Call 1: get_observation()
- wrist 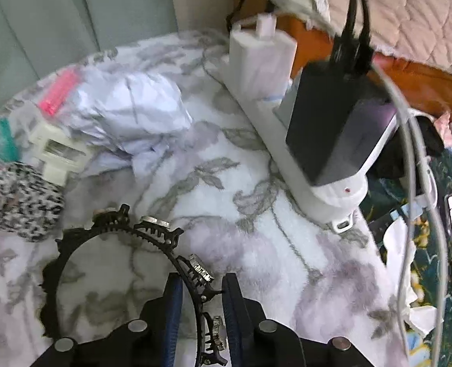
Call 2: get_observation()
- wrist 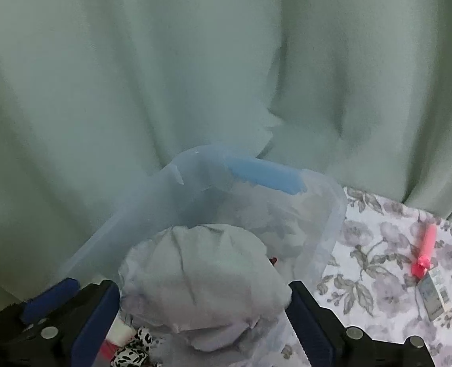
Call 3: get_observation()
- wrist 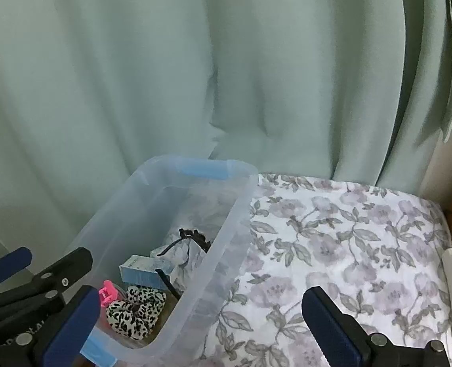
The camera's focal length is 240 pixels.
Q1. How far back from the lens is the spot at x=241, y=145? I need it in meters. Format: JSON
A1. {"result_m": 0.56}

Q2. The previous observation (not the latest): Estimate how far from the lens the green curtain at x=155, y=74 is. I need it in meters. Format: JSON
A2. {"result_m": 0.34}

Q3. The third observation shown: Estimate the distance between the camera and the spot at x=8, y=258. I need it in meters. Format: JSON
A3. {"result_m": 0.14}

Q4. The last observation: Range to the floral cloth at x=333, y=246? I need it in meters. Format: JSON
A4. {"result_m": 0.41}

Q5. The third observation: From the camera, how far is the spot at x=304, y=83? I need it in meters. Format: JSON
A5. {"result_m": 0.41}

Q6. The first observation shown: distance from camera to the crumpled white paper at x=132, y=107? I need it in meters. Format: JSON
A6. {"result_m": 0.14}

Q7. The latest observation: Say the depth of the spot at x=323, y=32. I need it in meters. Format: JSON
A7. {"result_m": 0.35}

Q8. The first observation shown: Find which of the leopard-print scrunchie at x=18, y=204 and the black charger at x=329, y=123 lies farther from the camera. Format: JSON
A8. {"result": "leopard-print scrunchie"}

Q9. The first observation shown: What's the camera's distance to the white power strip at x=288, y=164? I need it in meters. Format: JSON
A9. {"result_m": 0.17}

